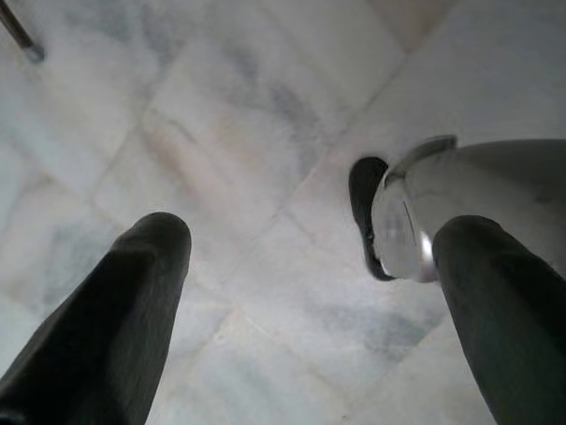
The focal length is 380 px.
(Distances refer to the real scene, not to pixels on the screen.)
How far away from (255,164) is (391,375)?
40.0 centimetres

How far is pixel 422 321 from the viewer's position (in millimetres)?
587

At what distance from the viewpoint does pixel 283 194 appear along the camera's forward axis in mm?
581

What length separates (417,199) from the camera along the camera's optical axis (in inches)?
8.75

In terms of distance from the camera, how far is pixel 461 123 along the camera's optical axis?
20.93 inches

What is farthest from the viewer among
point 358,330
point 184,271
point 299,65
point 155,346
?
point 358,330

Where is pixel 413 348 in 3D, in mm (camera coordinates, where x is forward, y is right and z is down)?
(596, 207, 215)

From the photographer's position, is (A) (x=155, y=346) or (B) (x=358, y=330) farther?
(B) (x=358, y=330)

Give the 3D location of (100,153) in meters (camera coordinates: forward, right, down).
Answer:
(0.603, -0.287, -0.094)

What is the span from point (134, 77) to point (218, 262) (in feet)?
1.02

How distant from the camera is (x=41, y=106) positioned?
0.60 metres

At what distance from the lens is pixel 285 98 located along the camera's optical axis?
0.56 m

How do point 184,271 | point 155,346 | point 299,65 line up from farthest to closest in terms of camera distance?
point 299,65 > point 184,271 > point 155,346

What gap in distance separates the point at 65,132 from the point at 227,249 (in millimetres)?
315

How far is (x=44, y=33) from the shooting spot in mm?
580

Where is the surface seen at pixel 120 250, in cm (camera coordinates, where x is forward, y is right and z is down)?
(7.8, -3.3, 0.8)

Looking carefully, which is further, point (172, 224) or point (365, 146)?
point (365, 146)

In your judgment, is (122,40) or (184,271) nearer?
(184,271)

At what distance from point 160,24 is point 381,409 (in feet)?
2.27

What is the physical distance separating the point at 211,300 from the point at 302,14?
17.90 inches

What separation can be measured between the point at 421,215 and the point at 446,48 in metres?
0.41

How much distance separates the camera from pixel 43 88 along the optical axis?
0.59 metres

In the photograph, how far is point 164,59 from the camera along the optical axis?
567 millimetres
